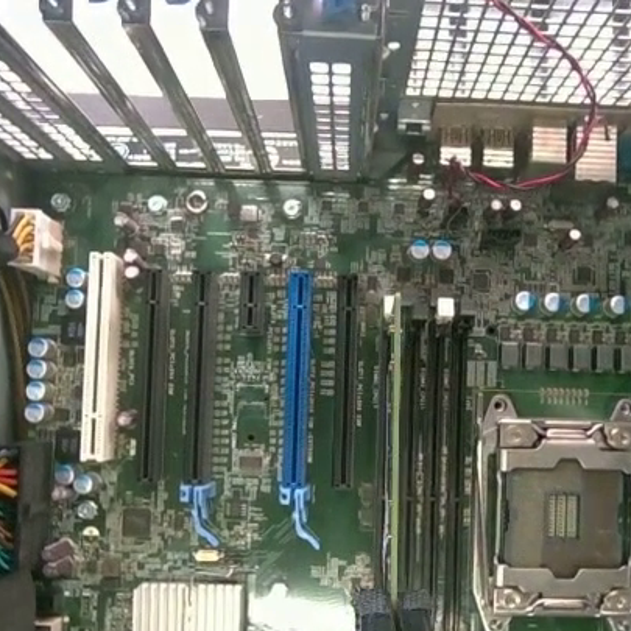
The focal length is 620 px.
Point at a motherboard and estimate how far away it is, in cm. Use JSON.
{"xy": [317, 396], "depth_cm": 26.4}
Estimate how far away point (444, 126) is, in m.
0.25
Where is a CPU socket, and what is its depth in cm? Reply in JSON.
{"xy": [566, 541], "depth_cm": 26.2}
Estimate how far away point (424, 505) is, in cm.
26.2
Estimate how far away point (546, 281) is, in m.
0.27
